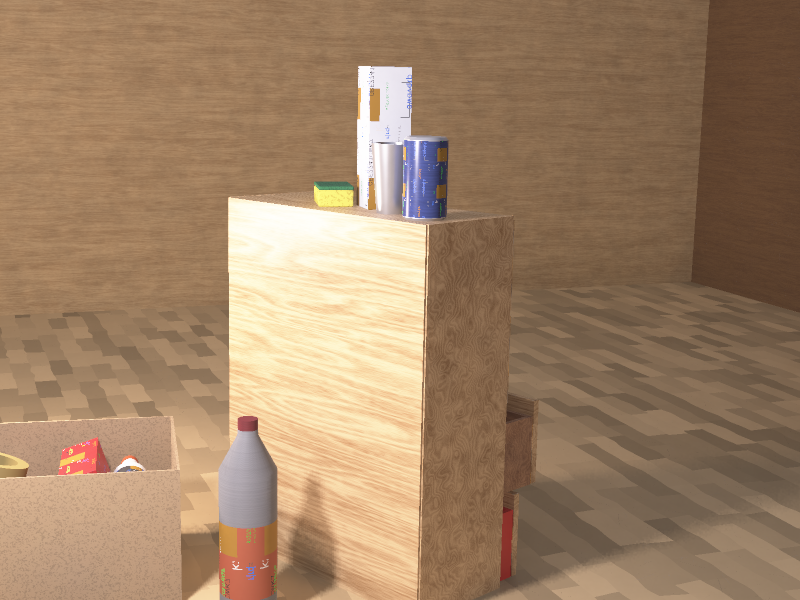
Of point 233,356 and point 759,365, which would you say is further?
point 759,365

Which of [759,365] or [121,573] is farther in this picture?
[759,365]

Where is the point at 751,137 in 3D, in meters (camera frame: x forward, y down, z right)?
(4.591, -0.617, 1.335)

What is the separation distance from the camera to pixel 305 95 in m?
4.280

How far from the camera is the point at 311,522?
1.996 metres

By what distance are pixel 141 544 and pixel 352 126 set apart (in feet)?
8.883

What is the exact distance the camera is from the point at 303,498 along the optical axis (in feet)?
6.575

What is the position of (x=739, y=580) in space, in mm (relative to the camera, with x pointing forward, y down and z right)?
(2023, 469, 568)

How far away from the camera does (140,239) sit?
13.658 feet

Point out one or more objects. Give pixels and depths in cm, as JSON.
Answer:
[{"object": "sponge", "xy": [334, 194], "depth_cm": 193.6}, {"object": "bottle", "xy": [247, 518], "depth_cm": 179.0}]

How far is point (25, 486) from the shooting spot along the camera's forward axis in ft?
5.911

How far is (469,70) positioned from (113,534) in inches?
117.58

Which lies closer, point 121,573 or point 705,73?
point 121,573

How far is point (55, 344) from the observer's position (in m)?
3.642

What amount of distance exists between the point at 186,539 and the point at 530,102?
9.359 feet

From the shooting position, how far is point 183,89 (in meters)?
4.124

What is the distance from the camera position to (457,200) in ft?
14.968

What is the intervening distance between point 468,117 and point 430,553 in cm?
289.1
